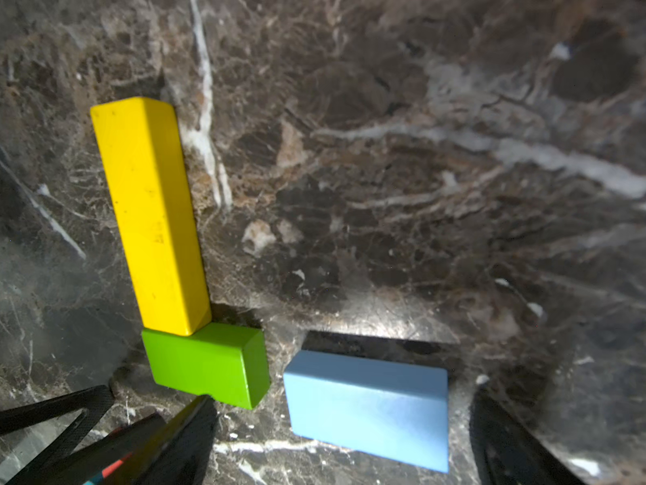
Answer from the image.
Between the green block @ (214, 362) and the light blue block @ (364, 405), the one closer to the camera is the light blue block.
